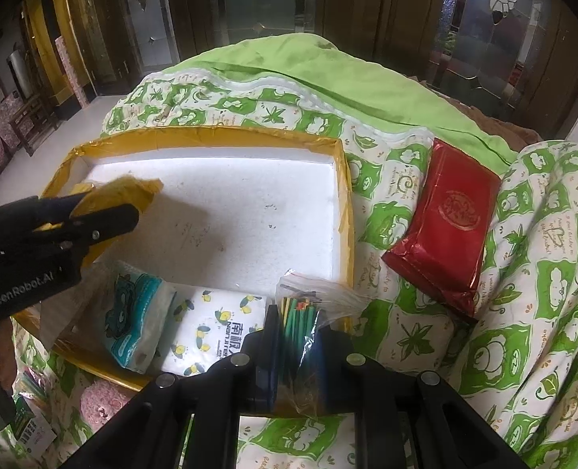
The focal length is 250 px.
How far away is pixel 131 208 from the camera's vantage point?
13.4 centimetres

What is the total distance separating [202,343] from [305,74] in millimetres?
291

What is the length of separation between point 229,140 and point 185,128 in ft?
0.133

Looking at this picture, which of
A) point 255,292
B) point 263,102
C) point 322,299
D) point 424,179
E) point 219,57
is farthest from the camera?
point 219,57

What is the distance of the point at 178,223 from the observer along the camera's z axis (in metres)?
0.181

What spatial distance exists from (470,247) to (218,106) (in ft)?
0.891

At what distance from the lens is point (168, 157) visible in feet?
0.693

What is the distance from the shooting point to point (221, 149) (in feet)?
0.663

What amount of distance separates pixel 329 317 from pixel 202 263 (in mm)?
104

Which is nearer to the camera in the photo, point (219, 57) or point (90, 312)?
point (90, 312)

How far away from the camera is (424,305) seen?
0.148 m

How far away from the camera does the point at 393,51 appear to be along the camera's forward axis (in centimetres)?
60.8

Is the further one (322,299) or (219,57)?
(219,57)

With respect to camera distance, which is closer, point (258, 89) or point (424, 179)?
point (424, 179)

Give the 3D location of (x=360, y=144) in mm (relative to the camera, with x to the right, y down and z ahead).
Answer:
(67, -86, 214)

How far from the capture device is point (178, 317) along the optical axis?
0.125 metres

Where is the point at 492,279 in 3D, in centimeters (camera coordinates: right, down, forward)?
(15.3, 3.1, 13.4)

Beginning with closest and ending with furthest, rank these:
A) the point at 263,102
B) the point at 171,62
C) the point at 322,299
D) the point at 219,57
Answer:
the point at 322,299
the point at 263,102
the point at 219,57
the point at 171,62

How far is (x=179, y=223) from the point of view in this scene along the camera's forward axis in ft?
0.595

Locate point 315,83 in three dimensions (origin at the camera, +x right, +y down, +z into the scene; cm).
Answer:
(2.9, -17.5, 24.2)

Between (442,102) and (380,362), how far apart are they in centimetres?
31.0

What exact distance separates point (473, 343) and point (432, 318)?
0.037 metres

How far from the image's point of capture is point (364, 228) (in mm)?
182
